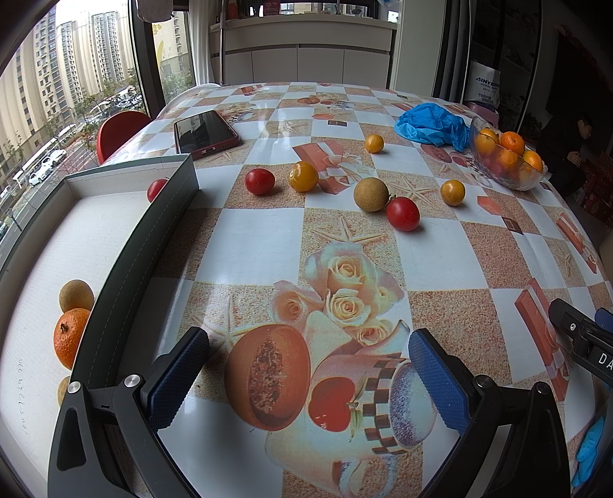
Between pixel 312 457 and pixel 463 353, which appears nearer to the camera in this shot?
pixel 312 457

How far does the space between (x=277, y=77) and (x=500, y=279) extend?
5.291 ft

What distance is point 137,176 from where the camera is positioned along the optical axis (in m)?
0.181

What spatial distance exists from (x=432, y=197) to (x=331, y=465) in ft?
0.673

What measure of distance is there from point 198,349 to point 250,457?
5.5 centimetres

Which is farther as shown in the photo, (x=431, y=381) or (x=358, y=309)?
(x=358, y=309)

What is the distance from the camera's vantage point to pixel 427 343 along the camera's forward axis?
88 millimetres

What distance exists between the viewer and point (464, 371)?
0.215ft

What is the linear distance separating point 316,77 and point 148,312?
159.7cm

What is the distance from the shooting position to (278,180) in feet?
0.646

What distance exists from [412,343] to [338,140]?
226mm

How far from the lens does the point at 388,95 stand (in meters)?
0.437

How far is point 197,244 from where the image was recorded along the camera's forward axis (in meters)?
0.150

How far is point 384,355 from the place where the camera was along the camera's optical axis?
10.5 centimetres

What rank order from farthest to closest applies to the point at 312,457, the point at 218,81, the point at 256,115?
the point at 218,81 → the point at 256,115 → the point at 312,457

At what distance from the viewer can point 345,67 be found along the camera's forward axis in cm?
117.0

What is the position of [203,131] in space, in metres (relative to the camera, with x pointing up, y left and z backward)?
(0.154, 0.134, -0.266)

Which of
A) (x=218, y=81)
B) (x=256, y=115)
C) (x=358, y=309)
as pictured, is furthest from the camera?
(x=218, y=81)

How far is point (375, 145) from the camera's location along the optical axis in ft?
0.739

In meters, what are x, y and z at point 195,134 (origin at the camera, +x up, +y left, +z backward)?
(0.149, 0.143, -0.262)

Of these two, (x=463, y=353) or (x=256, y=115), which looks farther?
(x=256, y=115)

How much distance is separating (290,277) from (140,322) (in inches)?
3.69

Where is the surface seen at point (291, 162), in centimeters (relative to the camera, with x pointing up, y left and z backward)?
(8.2, 1.4, -21.8)
